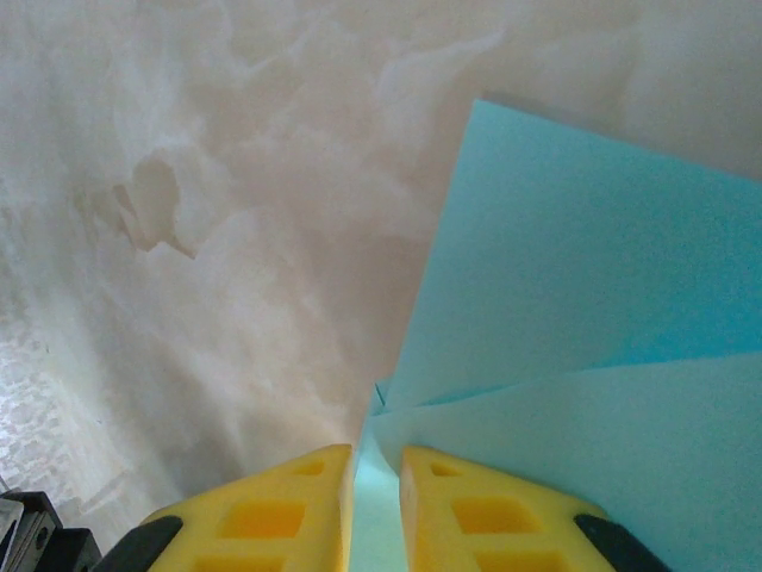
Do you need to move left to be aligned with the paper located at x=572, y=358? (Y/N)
N.
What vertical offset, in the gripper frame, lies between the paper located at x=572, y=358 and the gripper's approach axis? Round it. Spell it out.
Four centimetres up.
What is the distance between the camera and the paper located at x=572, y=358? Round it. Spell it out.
Seven centimetres.
